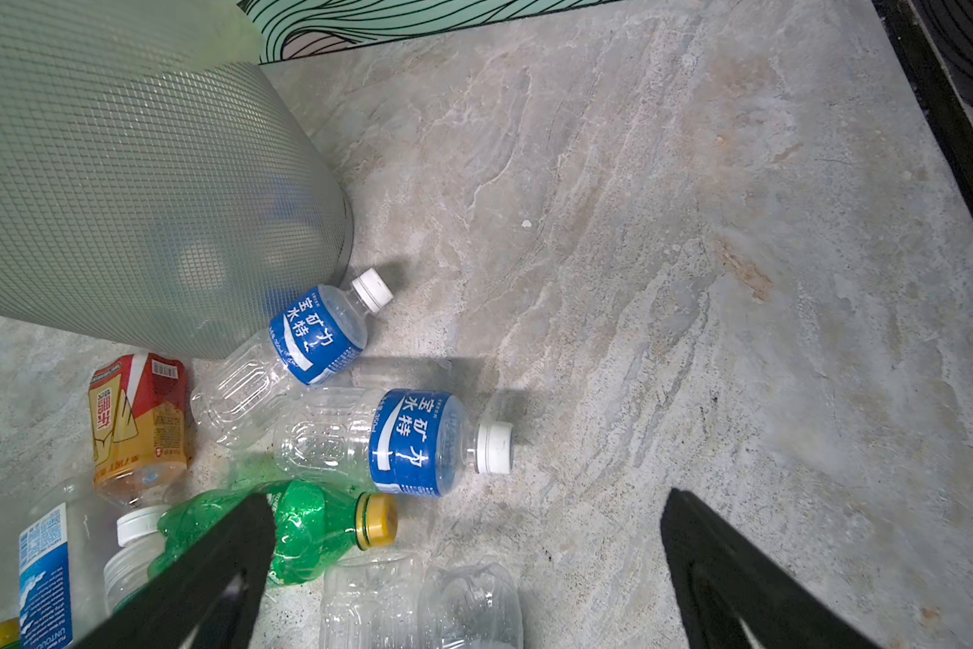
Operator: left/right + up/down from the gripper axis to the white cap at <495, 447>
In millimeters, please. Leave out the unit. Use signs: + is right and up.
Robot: (+22, -115)
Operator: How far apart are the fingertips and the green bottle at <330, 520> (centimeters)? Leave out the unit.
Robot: 21.3
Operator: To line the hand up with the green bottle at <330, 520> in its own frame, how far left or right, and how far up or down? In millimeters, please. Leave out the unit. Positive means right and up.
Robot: (-85, -161)
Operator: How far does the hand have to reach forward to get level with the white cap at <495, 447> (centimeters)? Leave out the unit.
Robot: 12.4
